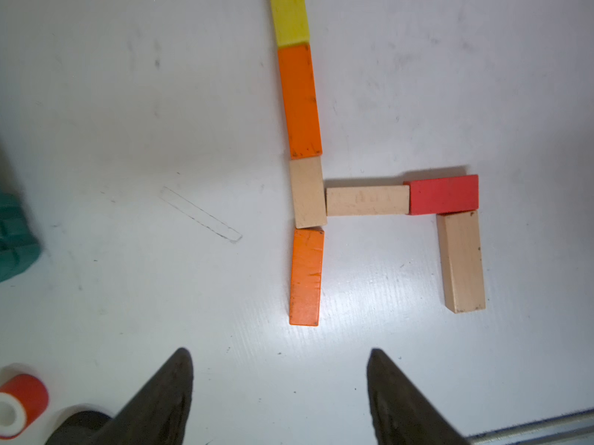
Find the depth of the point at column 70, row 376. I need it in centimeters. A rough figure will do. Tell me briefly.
I'd estimate 25 cm.
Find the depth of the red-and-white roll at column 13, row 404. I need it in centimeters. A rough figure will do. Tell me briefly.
I'd estimate 23 cm.
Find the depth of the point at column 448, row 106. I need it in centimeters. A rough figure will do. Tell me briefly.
I'd estimate 24 cm.
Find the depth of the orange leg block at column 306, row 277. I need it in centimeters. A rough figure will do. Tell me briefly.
I'd estimate 24 cm.
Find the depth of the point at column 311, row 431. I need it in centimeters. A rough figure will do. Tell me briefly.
I'd estimate 27 cm.
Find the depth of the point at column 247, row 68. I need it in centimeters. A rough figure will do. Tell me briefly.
I'd estimate 22 cm.
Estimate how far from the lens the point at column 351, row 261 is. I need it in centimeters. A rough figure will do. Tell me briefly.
About 25 cm from the camera.
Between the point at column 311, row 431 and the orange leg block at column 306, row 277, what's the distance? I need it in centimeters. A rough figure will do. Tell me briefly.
approx 16 cm
